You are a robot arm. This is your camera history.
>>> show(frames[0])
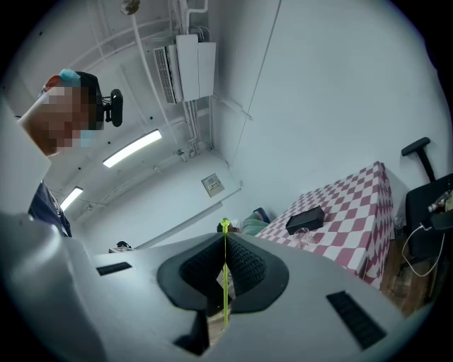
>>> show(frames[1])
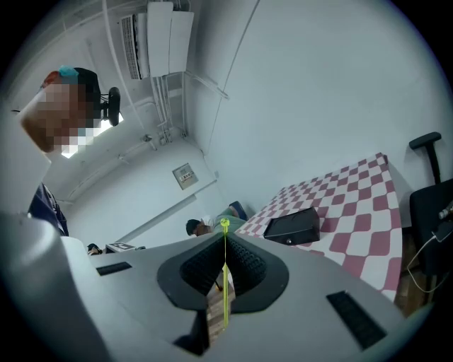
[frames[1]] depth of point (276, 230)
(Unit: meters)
0.46 m.
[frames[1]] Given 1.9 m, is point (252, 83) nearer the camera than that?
Yes.
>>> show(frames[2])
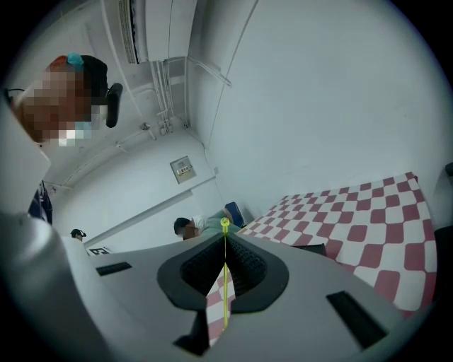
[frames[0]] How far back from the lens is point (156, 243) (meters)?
2.31 m.
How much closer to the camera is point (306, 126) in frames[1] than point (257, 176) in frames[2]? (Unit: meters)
0.65 m.
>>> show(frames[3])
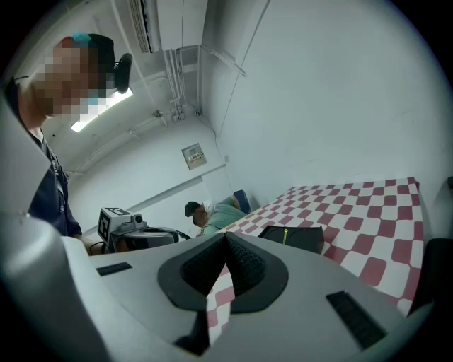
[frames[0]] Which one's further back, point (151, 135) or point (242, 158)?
Point (242, 158).
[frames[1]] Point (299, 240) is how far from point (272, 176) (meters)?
0.98 m.
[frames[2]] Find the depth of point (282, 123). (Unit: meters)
0.69 m.
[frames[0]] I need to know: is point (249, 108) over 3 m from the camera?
No.
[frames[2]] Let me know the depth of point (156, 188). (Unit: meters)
2.18 m.
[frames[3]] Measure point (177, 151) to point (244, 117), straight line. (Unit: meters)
1.87 m.
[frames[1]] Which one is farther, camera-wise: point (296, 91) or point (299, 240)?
Point (296, 91).
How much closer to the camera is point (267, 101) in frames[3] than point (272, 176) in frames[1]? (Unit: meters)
0.43 m.
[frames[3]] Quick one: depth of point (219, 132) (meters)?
2.30 m.
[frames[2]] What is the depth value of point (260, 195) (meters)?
1.41 m.
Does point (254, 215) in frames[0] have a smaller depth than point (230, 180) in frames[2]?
Yes.
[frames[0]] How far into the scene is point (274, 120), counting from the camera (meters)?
1.11 m.
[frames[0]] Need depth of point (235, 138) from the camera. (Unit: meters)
2.09 m.
